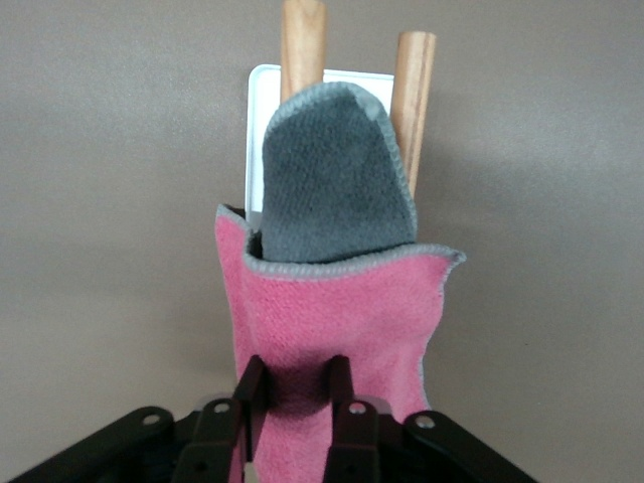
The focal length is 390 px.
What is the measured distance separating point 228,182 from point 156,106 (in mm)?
65

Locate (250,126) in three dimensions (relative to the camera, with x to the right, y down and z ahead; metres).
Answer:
(-0.048, -0.077, 0.251)

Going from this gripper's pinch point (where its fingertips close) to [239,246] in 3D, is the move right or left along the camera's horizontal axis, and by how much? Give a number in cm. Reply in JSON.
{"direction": "left", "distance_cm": 2.8}

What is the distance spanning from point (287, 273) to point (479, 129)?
0.19 m

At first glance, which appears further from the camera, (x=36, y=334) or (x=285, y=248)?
(x=36, y=334)

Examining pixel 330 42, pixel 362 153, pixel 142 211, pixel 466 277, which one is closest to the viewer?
pixel 362 153

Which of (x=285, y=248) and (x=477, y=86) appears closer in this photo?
(x=285, y=248)

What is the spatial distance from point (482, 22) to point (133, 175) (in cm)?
24.6

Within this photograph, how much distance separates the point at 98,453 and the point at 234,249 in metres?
0.10

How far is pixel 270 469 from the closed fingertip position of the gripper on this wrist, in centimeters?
3.5

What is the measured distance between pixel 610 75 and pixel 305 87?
23.3 centimetres

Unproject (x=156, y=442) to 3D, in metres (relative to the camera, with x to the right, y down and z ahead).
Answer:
(-0.046, 0.053, 0.105)

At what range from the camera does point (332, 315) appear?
145 mm

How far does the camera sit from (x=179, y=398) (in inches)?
11.92

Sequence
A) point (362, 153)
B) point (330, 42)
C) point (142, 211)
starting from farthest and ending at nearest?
point (142, 211) > point (330, 42) > point (362, 153)

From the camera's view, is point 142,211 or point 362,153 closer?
point 362,153

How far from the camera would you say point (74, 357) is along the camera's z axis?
0.29 metres

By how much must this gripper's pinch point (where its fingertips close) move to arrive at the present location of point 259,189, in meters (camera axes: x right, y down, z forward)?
(-0.034, -0.100, 0.100)

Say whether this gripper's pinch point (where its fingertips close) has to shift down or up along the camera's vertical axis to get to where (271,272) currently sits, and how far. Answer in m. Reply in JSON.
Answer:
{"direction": "up", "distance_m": 0.053}

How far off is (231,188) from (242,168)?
0.01m

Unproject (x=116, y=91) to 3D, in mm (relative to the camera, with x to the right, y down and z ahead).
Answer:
(-132, -98, 245)

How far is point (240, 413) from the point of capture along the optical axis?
117mm

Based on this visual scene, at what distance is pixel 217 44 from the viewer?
24.1 cm

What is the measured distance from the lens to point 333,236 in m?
0.15

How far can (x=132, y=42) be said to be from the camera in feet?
0.78

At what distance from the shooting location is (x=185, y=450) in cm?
9.1

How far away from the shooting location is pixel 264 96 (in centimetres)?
24.6
